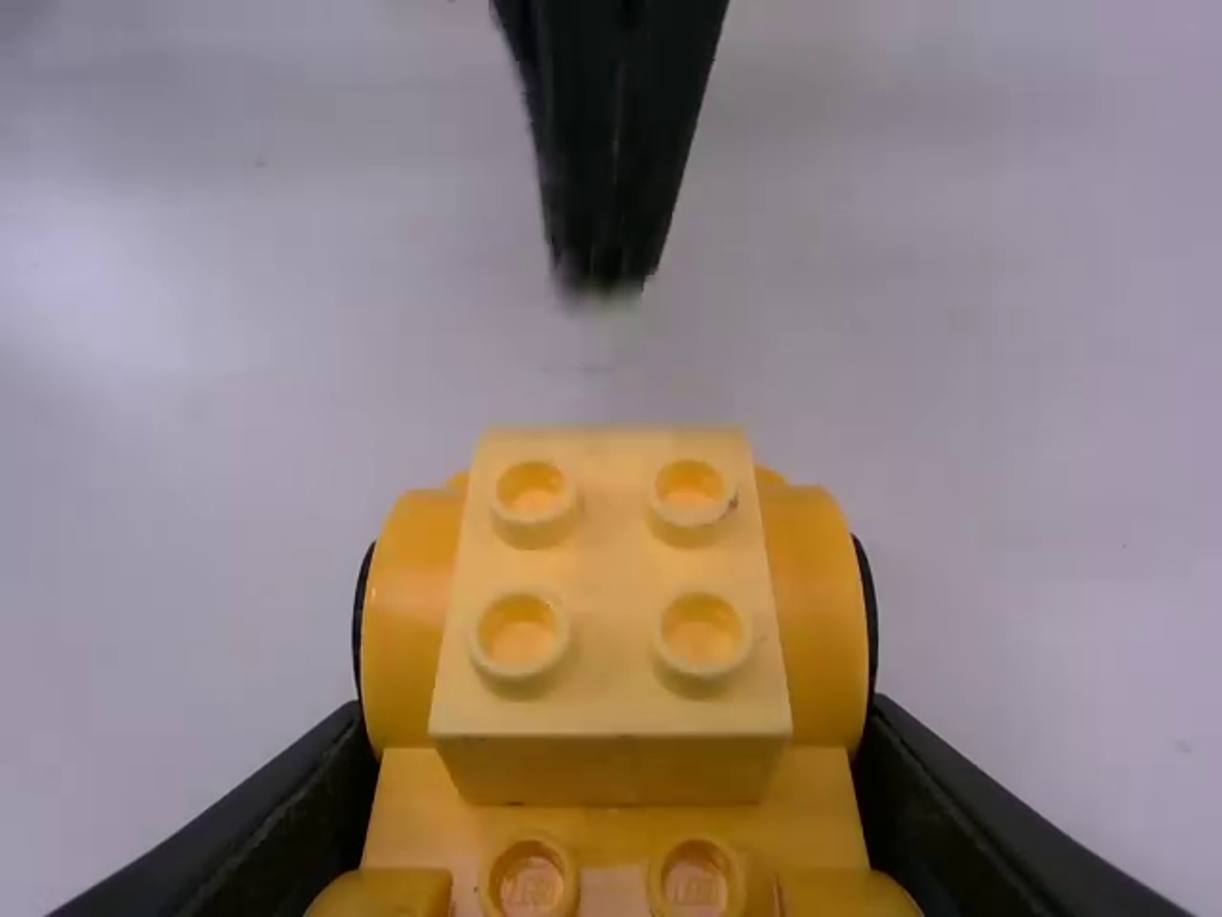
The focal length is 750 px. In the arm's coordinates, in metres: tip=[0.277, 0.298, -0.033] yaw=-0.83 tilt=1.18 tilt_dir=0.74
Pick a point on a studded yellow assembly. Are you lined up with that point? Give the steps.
Studded yellow assembly: at (611, 595)
Going straight down, the gripper lands at: (618, 741)
Gap right in the image: about 0.000 m
Gap up in the image: about 0.000 m
Image right, in the arm's axes = (cos(yaw), sin(yaw)) = (cos(-0.83), sin(-0.83)) = (0.675, -0.738)
Image up, in the arm's axes = (-sin(yaw), cos(yaw)) = (0.738, 0.675)
Move = gap right * image right + gap up * image up = 0.000 * (0.675, -0.738) + 0.000 * (0.738, 0.675) = (0.000, 0.000) m
Target = tip + move = (0.277, 0.298) + (0.000, 0.000) = (0.277, 0.298) m
Length of the move = sqrt(0.000^2 + 0.000^2) = 0.000 m
Lined up (within 0.02 m)? 0.000 < 0.02, so yes
